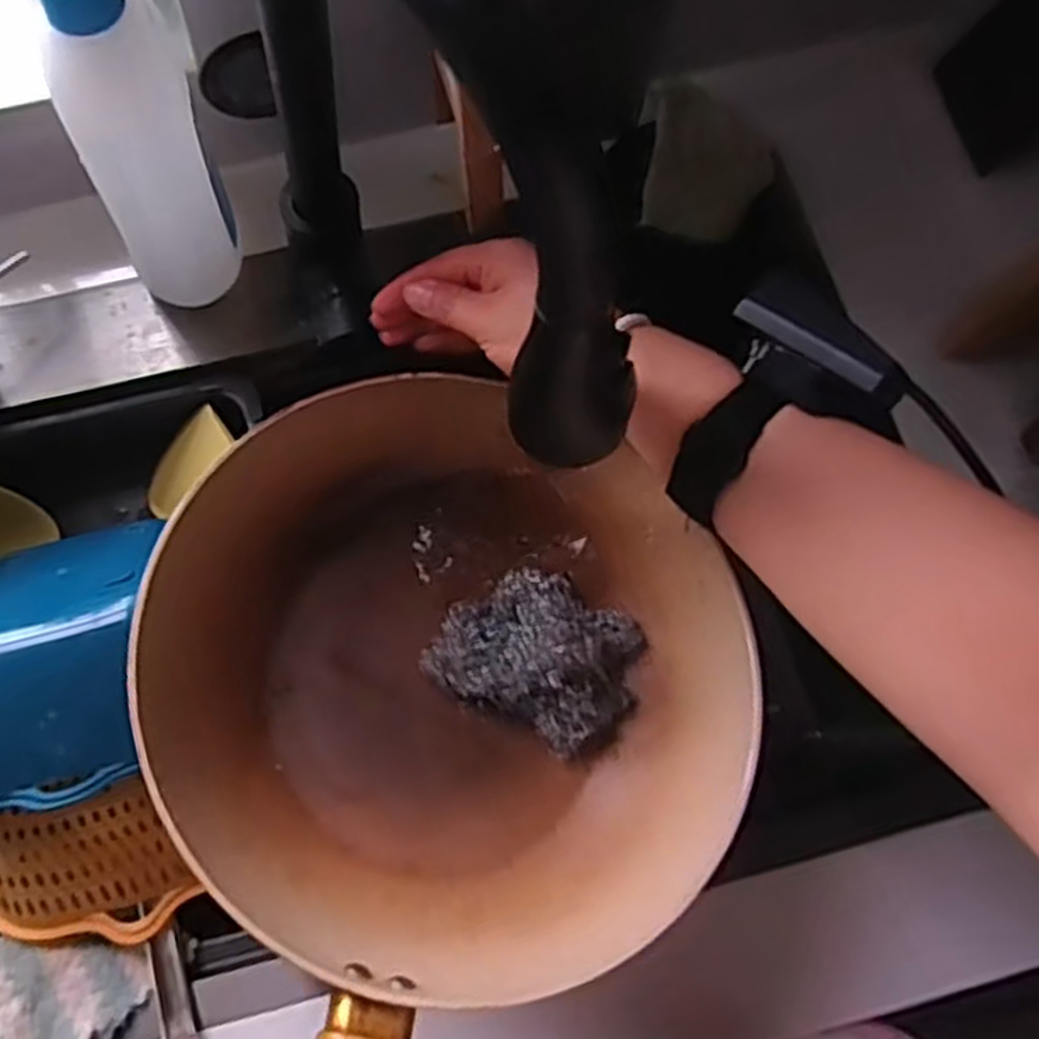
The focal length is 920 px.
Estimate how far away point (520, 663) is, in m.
0.450
